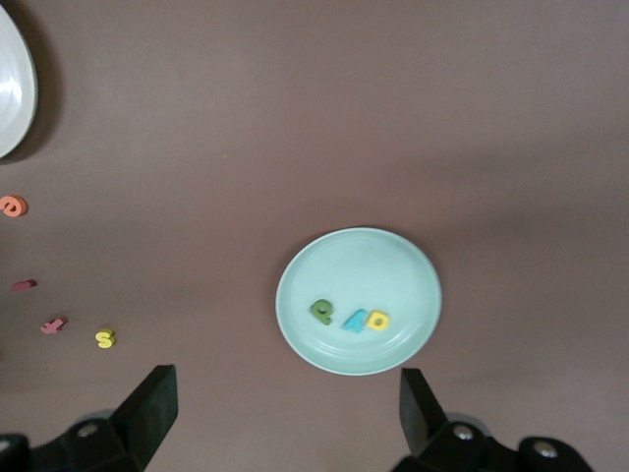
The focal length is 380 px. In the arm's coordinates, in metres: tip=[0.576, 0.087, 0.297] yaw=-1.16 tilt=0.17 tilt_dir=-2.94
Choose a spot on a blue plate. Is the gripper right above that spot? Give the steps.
Blue plate: pixel (366, 269)
Spot straight below the gripper: (314, 216)
Error right in the image ≈ 0.064 m
Error up in the image ≈ -0.067 m
Image right, in the arm's axes = (cos(yaw), sin(yaw)) = (cos(-1.16), sin(-1.16)) = (0.399, -0.917)
Image up, in the arm's axes = (-sin(yaw), cos(yaw)) = (0.917, 0.399)
Move = error right × image right + error up × image up = 0.064 × (0.399, -0.917) + (-0.067) × (0.917, 0.399) = (-0.036, -0.085) m
Goal = tip + move = (0.576, 0.087) + (-0.036, -0.085) = (0.540, 0.002) m
Distance to move = √((-0.036)² + (-0.085)²) = 0.092 m
Lined up (within 0.02 m)? 0.092 ≥ 0.02, so no
